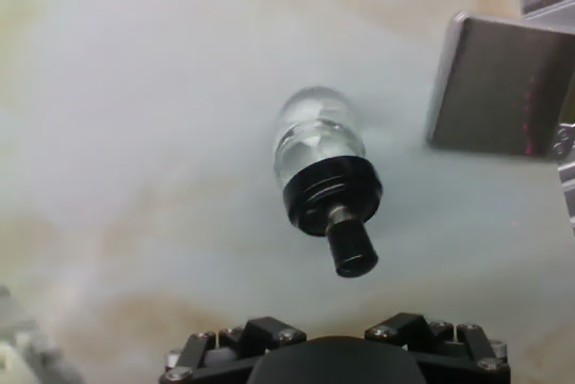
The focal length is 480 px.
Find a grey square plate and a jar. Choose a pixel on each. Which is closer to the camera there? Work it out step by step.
Grey square plate: pixel (509, 86), depth: about 38.6 cm
Jar: pixel (310, 130), depth: about 31.5 cm
Depths: 31.5 < 38.6
Answer: jar
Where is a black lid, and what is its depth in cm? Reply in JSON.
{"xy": [331, 197], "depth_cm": 29.4}
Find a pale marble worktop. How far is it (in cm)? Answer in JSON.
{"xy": [140, 160], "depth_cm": 40.9}
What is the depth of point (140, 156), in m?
0.407
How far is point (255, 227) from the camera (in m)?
0.441
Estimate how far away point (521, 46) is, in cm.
37.4
